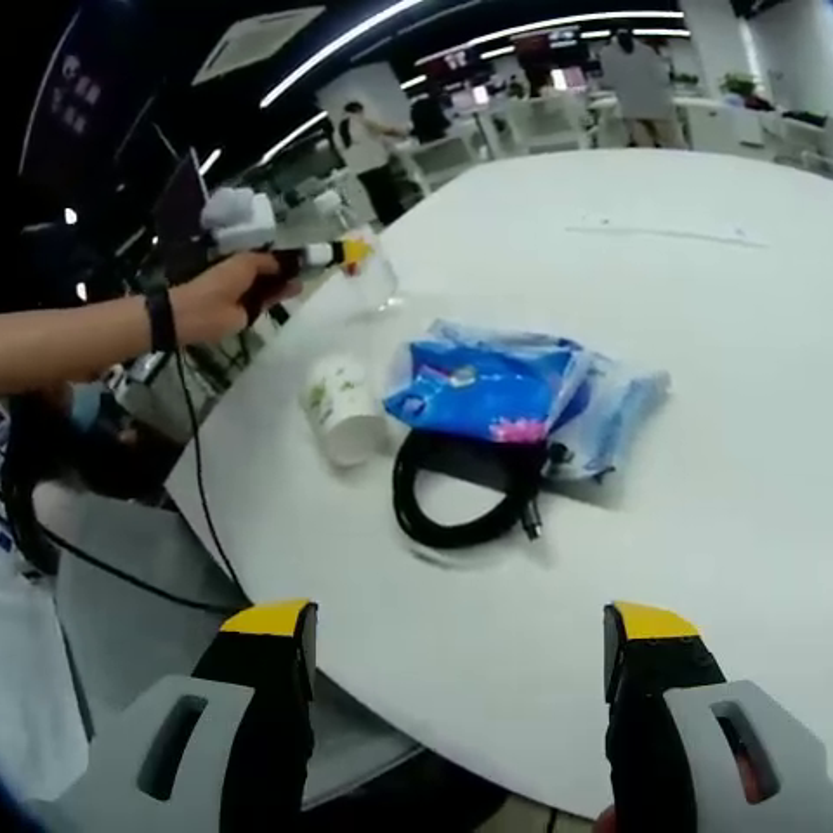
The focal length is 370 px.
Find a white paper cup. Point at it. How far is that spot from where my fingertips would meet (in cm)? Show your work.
Where the fingertips would meet: at (480, 583), depth ≈ 12.8 cm
White paper cup: at (347, 417), depth ≈ 27.6 cm
Ahead = object depth - fingertip depth = 27.6 - 12.8 = 14.8 cm
Right of the fingertips ≈ -8.9 cm
Down from the fingertips ≈ -6.8 cm
Total distance = √(ahead² + right² + down²) = √(14.8² + (-8.9)² + (-6.8)²) = 18.6 cm
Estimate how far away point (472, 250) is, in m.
0.506
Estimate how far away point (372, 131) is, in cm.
222.3
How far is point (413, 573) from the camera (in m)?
0.236
